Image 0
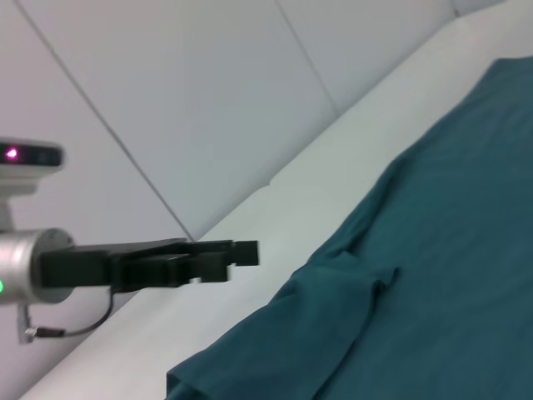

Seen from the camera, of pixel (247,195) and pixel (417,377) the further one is pixel (247,195).
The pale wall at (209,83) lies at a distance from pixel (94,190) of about twenty-six centimetres.
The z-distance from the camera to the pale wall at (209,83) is eighty-five centimetres.
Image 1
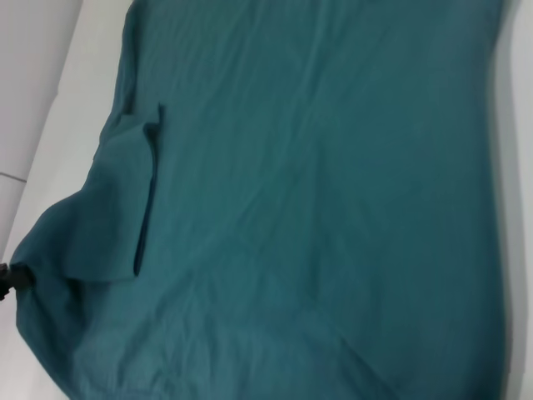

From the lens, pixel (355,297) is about twenty-five centimetres away.
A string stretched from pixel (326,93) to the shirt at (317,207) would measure seven centimetres.
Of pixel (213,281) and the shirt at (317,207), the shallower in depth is the shirt at (317,207).
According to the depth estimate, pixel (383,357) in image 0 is thirty-five centimetres from the camera.
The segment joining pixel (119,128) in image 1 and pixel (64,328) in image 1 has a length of twenty-one centimetres.
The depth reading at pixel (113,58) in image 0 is seventy-seven centimetres.
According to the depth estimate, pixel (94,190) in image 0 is seventy-eight centimetres from the camera.
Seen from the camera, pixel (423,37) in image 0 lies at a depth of one hundred eight centimetres.
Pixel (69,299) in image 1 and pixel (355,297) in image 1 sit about thirty-three centimetres from each other.
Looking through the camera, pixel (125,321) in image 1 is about forty-two centimetres away.
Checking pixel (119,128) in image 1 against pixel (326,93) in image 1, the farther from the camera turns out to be pixel (119,128) in image 1.
